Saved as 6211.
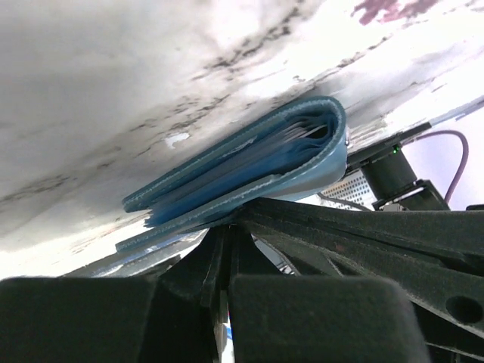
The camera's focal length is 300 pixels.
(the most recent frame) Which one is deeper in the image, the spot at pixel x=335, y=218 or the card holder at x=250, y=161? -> The spot at pixel x=335, y=218
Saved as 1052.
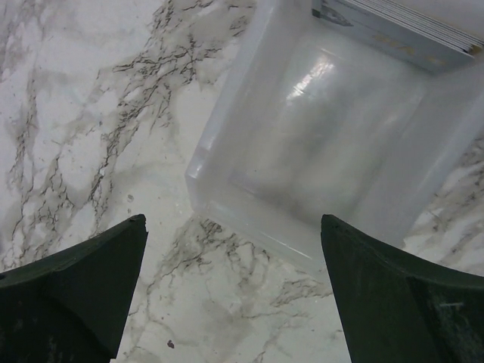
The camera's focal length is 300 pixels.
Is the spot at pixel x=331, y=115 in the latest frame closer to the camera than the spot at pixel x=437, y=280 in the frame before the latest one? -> No
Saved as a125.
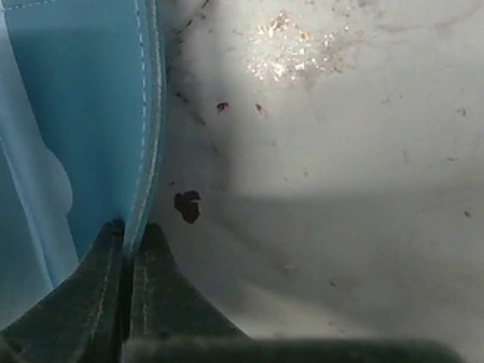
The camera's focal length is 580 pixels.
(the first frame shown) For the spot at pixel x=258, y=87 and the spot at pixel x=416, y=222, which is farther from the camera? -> The spot at pixel x=416, y=222
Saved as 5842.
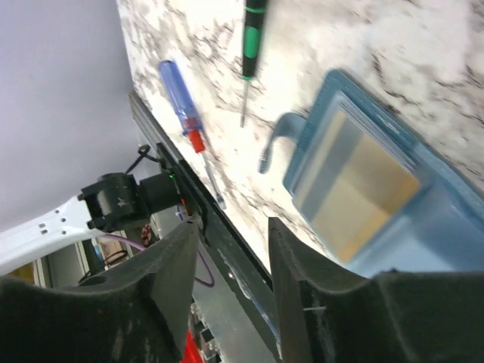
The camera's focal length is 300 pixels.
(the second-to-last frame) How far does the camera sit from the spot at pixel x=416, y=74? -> 108 millimetres
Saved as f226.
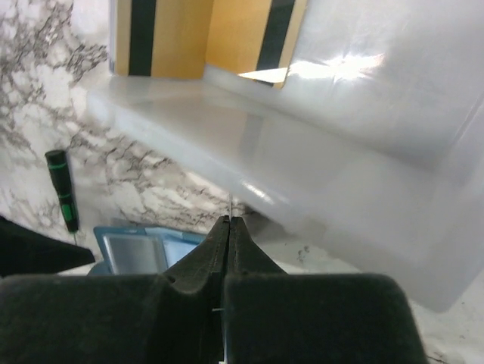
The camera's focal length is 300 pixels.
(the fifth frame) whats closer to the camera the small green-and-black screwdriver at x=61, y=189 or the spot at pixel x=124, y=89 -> The spot at pixel x=124, y=89
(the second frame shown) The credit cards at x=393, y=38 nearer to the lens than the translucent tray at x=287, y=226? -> Yes
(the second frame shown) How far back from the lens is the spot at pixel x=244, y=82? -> 156 millimetres
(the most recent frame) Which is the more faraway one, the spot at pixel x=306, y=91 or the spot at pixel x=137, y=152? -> The spot at pixel x=137, y=152
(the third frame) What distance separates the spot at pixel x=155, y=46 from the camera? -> 124 millimetres
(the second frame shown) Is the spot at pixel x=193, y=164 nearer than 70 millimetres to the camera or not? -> No
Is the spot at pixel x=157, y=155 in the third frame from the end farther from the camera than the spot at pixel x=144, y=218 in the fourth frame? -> No
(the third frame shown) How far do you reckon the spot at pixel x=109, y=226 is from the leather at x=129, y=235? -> 17 millimetres
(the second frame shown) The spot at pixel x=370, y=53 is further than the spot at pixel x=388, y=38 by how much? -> 30 millimetres
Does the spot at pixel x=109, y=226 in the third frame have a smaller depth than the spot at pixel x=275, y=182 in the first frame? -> No
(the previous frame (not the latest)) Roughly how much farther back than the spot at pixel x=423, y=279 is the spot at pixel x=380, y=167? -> 105 millimetres
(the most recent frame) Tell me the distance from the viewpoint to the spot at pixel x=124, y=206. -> 275 millimetres
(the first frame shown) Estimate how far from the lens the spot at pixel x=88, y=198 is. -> 79 millimetres
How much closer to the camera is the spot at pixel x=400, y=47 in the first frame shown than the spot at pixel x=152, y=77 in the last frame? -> 80 millimetres
